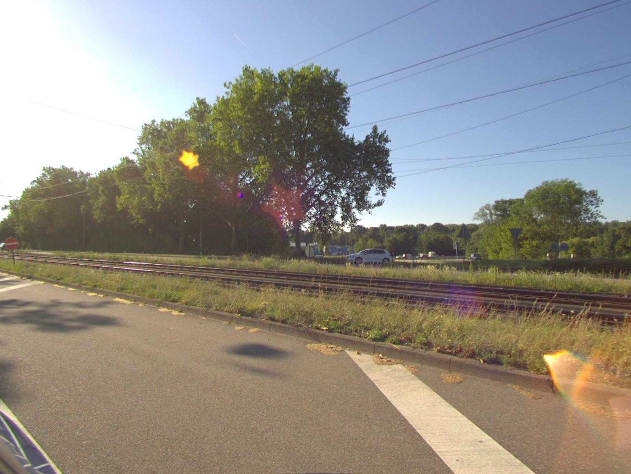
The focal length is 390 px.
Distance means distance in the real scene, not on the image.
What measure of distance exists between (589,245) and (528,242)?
15352 millimetres

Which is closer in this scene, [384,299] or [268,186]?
[384,299]

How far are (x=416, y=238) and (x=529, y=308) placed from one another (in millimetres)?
34515

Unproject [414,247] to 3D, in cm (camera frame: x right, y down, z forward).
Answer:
(1058, 106, 4196)

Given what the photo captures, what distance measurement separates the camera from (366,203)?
4015 centimetres

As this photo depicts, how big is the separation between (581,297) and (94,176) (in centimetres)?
8325

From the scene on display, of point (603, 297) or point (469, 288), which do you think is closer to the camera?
point (603, 297)

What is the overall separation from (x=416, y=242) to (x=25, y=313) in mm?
37426

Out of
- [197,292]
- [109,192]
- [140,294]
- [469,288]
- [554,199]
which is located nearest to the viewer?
[197,292]

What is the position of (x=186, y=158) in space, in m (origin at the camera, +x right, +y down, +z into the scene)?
(-14.31, -8.42, 43.85)

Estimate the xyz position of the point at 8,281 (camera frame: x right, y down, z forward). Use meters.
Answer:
(-12.59, 1.76, 16.37)

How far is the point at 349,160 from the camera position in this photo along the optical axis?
35545 millimetres

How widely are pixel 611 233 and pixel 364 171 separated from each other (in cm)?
5104

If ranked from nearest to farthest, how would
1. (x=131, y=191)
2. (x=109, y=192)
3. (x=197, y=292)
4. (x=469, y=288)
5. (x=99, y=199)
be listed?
(x=197, y=292), (x=469, y=288), (x=131, y=191), (x=109, y=192), (x=99, y=199)

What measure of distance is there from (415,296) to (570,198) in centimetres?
8088

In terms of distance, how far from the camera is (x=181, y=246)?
2196 inches

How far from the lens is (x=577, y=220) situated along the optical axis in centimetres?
7801

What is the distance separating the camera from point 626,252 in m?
56.6

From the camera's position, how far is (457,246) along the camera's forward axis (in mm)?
46344

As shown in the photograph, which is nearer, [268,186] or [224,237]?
[268,186]

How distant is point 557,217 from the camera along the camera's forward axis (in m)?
78.5

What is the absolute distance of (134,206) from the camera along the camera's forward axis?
54.9 meters

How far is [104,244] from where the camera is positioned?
232 feet
